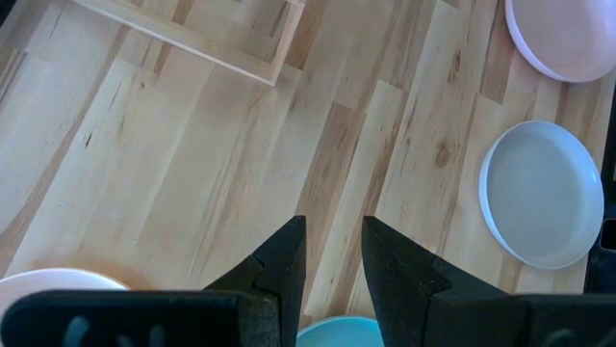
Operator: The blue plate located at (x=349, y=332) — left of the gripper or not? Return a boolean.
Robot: false
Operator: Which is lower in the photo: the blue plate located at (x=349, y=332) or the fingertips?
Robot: the blue plate located at (x=349, y=332)
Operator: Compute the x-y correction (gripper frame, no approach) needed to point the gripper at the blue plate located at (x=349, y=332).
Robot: right by 31 mm / down by 210 mm
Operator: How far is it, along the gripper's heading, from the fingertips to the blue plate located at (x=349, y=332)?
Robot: ~155 mm
